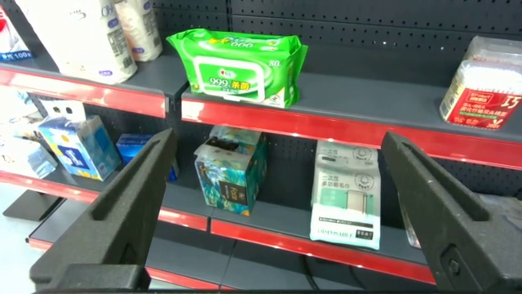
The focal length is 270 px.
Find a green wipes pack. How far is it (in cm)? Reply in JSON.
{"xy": [241, 65], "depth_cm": 39.5}
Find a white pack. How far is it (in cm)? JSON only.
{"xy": [347, 196], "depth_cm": 70.1}
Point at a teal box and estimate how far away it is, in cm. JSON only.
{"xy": [232, 175], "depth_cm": 64.0}
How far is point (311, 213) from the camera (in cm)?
75.6
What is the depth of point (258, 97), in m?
0.430
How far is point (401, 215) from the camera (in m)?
0.754
